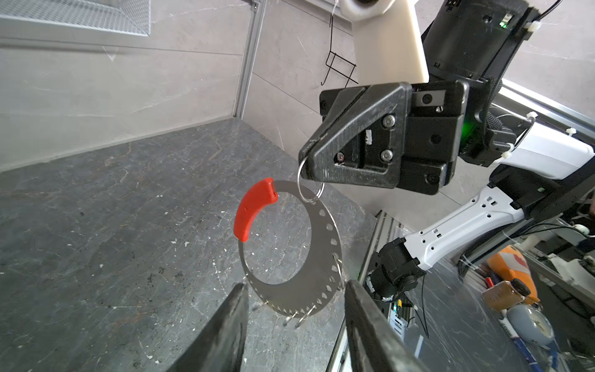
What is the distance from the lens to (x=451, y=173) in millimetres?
142

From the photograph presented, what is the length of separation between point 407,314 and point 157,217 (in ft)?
2.049

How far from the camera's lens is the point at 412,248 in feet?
1.432

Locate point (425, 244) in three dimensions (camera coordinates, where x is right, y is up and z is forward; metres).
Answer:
(0.262, -0.130, 0.424)

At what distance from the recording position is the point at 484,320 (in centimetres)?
58.2

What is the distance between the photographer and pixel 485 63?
0.169m

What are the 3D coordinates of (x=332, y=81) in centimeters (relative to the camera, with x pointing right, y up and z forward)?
(12.1, 30.6, 72.2)

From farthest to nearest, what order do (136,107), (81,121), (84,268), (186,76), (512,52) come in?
(186,76) > (136,107) > (81,121) > (84,268) > (512,52)

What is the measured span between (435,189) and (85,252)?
20.93 inches

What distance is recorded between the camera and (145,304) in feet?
1.135

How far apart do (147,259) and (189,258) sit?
7.3cm

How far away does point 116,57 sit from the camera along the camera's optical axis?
493 mm

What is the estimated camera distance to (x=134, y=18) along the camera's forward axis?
0.427 meters

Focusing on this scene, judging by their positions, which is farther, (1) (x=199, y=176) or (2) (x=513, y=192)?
(1) (x=199, y=176)

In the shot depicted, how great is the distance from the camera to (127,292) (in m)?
0.349

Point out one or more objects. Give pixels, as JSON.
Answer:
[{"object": "red sleeve", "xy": [254, 210]}]

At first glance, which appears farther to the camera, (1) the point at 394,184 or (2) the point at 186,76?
(2) the point at 186,76

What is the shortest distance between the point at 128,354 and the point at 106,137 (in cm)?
50.2
